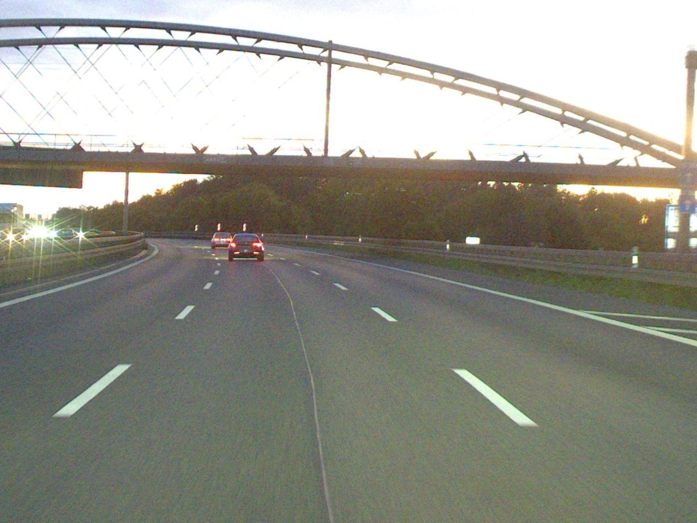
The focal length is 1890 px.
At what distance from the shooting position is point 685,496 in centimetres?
1102

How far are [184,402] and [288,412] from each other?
140cm

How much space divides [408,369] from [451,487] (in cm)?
970

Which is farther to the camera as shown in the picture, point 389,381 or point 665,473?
point 389,381

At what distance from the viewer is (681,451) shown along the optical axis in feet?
44.0

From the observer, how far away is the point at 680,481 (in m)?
11.7

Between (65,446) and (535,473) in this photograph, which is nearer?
(535,473)

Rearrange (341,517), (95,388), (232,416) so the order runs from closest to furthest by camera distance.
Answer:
(341,517), (232,416), (95,388)

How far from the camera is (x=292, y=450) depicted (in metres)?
13.3

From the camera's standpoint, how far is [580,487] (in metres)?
11.4

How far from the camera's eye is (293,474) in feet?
39.5

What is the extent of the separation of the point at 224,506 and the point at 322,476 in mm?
1487

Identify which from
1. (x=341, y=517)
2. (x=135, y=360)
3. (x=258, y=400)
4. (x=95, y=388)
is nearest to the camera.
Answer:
(x=341, y=517)

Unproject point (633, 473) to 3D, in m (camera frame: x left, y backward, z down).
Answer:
(-1.83, -12.14, 1.35)

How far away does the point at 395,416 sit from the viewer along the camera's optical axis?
1587 cm

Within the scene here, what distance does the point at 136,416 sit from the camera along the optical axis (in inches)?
617

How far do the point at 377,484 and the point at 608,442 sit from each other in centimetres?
299

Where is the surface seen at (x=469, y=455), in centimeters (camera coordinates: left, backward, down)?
(-84, -1316, 134)

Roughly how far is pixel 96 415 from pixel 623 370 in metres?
7.32

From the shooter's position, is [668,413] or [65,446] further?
[668,413]

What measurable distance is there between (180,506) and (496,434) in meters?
4.39

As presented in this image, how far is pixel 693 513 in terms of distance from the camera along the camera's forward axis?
1036 cm

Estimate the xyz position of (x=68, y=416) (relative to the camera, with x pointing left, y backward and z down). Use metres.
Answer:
(2.29, -15.45, 1.26)
